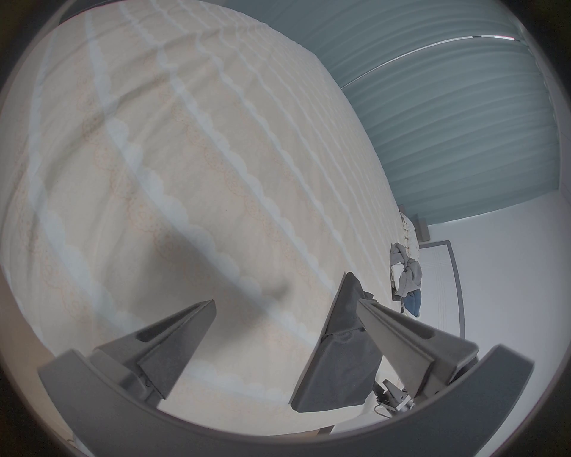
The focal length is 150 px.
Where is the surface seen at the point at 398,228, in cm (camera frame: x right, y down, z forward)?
(76.2, -0.3, 89.0)

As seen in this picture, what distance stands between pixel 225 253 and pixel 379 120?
1554 mm

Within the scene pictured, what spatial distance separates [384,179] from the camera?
90.5cm

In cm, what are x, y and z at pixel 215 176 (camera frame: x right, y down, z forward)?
(-5.9, -4.5, 12.4)

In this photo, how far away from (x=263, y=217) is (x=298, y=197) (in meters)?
0.07

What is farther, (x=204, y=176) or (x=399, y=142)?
(x=399, y=142)

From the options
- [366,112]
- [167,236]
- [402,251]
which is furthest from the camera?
[366,112]

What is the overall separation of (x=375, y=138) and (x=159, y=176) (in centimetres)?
158.2

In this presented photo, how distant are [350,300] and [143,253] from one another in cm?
24.8

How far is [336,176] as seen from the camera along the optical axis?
297mm

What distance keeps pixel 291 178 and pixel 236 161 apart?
0.251 ft

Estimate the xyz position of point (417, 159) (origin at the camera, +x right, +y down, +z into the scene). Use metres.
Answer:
(1.218, -0.628, 1.058)

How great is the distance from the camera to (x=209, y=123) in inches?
4.95

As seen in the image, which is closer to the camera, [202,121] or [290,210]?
[202,121]

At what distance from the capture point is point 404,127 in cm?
94.5

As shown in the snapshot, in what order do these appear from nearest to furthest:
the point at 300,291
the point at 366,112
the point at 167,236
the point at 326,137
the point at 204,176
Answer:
the point at 167,236
the point at 204,176
the point at 300,291
the point at 326,137
the point at 366,112

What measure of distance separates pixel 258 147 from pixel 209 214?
10.2 cm

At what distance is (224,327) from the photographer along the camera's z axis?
0.10 meters

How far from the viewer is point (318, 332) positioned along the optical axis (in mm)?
174

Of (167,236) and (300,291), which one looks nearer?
(167,236)

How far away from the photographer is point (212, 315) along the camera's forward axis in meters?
0.09

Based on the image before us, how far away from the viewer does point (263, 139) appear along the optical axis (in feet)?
0.57

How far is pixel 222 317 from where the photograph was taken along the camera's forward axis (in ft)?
0.34
